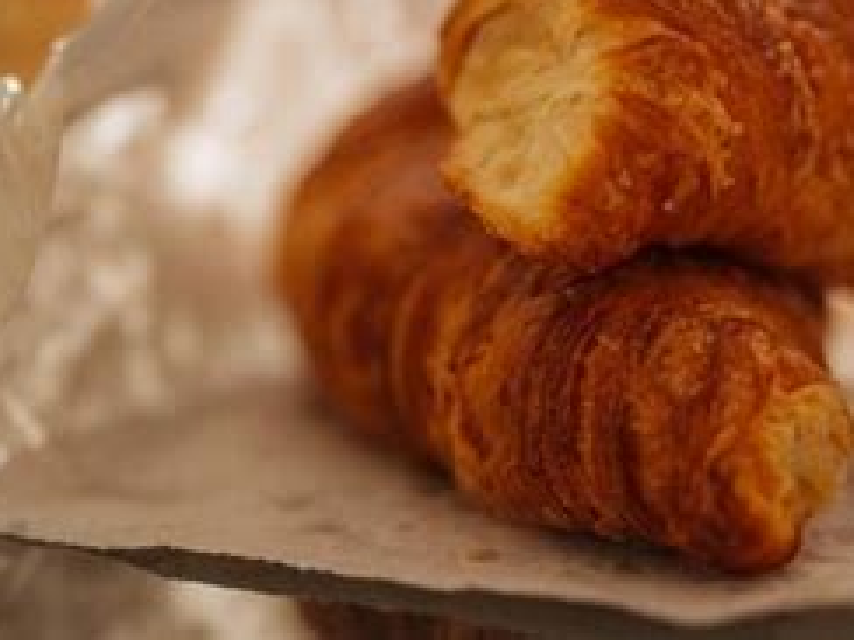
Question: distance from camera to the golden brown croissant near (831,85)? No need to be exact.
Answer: 48 cm.

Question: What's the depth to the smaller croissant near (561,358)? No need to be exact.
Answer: 45 cm.

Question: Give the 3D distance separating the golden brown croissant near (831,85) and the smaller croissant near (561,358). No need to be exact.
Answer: 6 cm.

